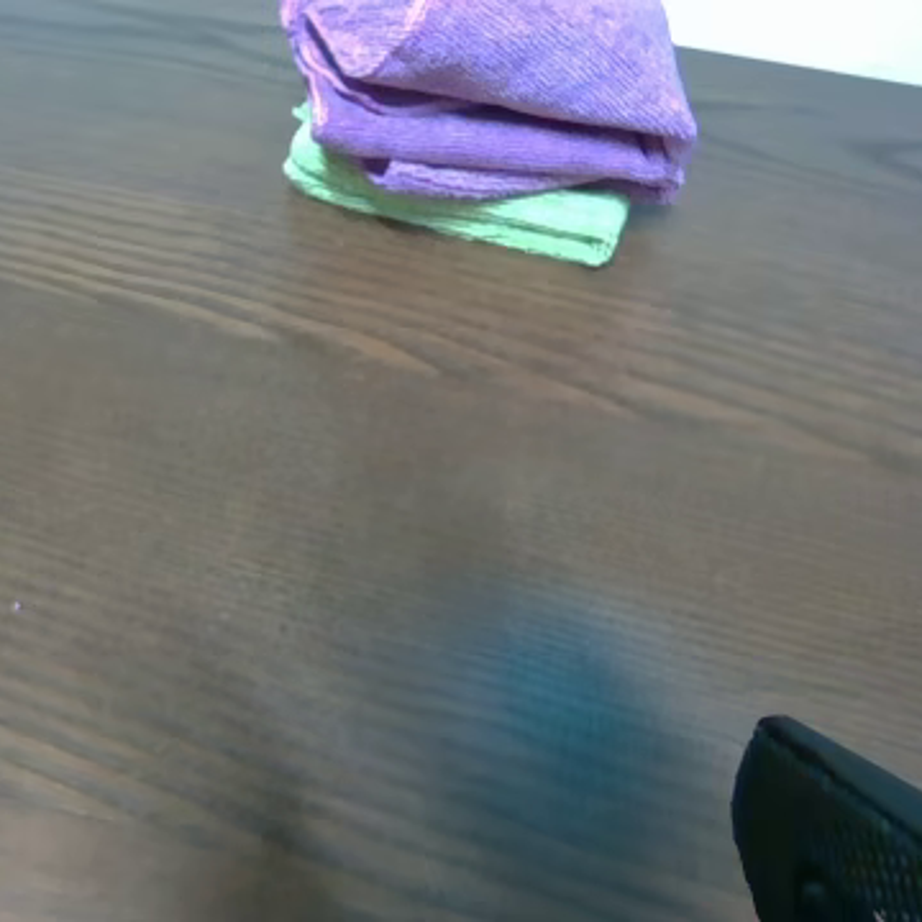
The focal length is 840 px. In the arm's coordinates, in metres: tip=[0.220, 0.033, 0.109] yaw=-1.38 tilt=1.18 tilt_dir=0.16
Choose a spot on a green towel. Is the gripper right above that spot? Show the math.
Green towel: pixel (562, 226)
Going straight down, the gripper lands: below the picture
Offset right in the picture ≈ 0.098 m
Offset up in the picture ≈ 0.272 m
Picture right, in the arm's axes = (cos(yaw), sin(yaw)) = (cos(-1.38), sin(-1.38)) = (0.190, -0.982)
Picture up, in the arm's axes = (-sin(yaw), cos(yaw)) = (0.982, 0.190)
Move = offset right · picture right + offset up · picture up = 0.098 · (0.190, -0.982) + 0.272 · (0.982, 0.190) = (0.286, -0.045) m
Goal = tip + move = (0.220, 0.033) + (0.286, -0.045) = (0.506, -0.012) m
Distance to move = √(0.286² + (-0.045)²) = 0.290 m
Lined up (within 0.02 m)? 0.290 ≥ 0.02, so no
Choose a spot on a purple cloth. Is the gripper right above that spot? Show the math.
Purple cloth: pixel (487, 98)
Going straight down, the gripper lands: below the picture
Offset right in the picture ≈ 0.056 m
Offset up in the picture ≈ 0.275 m
Picture right, in the arm's axes = (cos(yaw), sin(yaw)) = (cos(-1.38), sin(-1.38)) = (0.190, -0.982)
Picture up, in the arm's axes = (-sin(yaw), cos(yaw)) = (0.982, 0.190)
Move = offset right · picture right + offset up · picture up = 0.056 · (0.190, -0.982) + 0.275 · (0.982, 0.190) = (0.281, -0.003) m
Goal = tip + move = (0.220, 0.033) + (0.281, -0.003) = (0.501, 0.030) m
Distance to move = √(0.281² + (-0.003)²) = 0.281 m
Lined up (within 0.02 m)? 0.281 ≥ 0.02, so no
